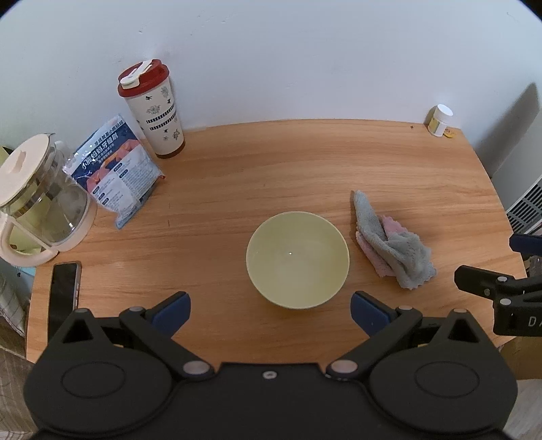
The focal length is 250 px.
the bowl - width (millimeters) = 114
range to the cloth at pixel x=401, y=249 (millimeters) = 282
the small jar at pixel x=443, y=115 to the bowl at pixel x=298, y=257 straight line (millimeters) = 428
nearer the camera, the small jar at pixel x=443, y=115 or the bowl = bowl
